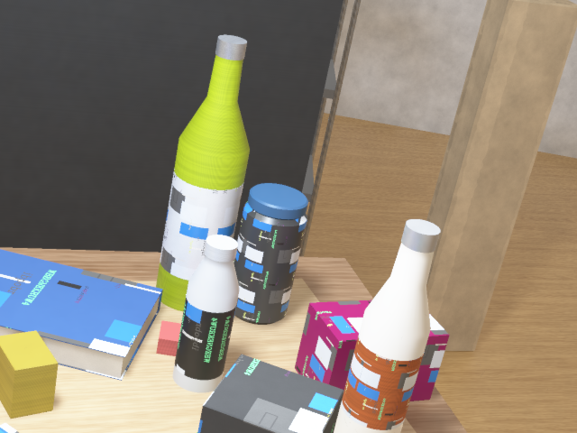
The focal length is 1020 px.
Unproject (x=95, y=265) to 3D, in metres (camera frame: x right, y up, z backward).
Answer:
(-0.224, -0.057, -1.178)

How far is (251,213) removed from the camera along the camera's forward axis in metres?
1.083

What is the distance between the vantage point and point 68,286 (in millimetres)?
1069

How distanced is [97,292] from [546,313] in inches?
73.95

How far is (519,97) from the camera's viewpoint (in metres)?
2.168

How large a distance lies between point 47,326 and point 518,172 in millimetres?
1478

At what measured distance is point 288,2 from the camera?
1.373 meters

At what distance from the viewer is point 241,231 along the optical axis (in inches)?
43.36

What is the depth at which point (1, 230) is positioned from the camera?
1.399 m

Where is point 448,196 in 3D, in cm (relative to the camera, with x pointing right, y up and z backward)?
(35.0, 4.4, -225.0)

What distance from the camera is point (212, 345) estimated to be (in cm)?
96.9

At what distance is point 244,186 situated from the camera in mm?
1480

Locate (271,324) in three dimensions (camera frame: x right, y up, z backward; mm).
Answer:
(-19, -120, -1135)

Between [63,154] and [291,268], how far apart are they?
432 mm

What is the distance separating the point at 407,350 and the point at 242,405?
28.2 cm

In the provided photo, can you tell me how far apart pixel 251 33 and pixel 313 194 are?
0.645 meters

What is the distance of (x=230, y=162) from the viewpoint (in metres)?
1.055
